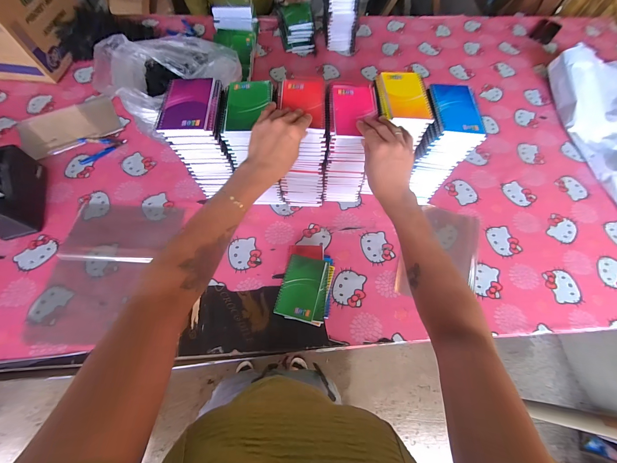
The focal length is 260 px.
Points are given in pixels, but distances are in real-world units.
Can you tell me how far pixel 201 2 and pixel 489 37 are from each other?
1.161 metres

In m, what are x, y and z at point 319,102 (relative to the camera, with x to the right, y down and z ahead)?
(0.021, -0.241, 0.491)

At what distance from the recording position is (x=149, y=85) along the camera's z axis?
653mm

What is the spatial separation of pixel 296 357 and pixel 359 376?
328 millimetres

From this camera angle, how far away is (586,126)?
80.6cm

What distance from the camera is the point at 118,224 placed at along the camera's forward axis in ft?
2.130

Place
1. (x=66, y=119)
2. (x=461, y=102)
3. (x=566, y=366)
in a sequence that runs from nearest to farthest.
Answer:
(x=461, y=102) < (x=66, y=119) < (x=566, y=366)

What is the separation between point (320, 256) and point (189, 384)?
116.7cm

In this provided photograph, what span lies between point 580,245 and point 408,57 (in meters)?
0.821

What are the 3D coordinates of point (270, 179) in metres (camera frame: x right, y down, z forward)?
(-0.058, -0.079, 0.397)

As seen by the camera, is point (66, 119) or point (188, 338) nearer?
point (188, 338)

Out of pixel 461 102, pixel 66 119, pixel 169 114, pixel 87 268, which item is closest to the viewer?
pixel 169 114

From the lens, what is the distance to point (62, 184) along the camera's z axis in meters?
0.697

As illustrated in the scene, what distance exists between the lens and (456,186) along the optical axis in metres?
0.737

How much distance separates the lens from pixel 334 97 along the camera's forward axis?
0.496 m

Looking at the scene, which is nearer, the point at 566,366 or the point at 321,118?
the point at 321,118

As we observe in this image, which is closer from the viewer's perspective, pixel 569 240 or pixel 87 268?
pixel 87 268

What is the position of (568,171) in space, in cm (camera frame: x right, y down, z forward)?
(75.4, -17.5, 76.5)

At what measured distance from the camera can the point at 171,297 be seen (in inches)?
11.80

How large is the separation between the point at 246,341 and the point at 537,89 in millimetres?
1256

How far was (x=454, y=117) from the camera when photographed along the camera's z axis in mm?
488

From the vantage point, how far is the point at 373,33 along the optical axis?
3.446ft

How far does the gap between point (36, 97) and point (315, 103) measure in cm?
96.1
